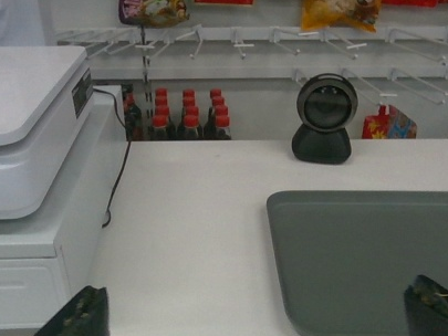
The depth at the tray is 468 millimetres.
Horizontally, the tray is offset from the gripper to the right.
